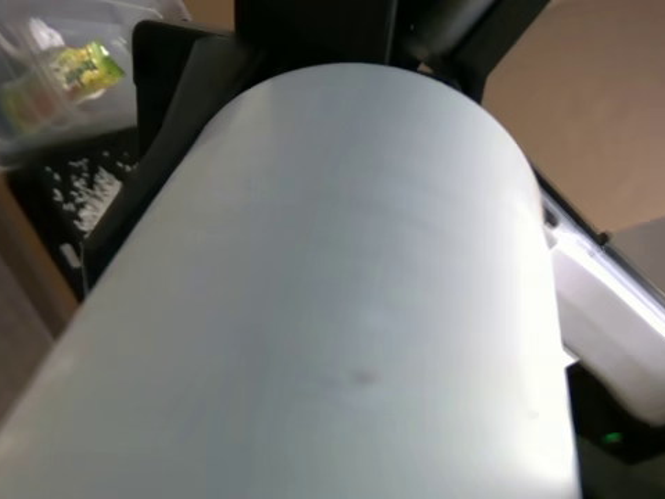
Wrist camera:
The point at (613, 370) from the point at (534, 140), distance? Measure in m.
0.604 m
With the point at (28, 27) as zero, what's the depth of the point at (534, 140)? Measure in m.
0.414 m
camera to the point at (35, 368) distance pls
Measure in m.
0.339 m
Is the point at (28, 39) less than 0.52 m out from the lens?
Yes
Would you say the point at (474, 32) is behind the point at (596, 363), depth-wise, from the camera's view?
No
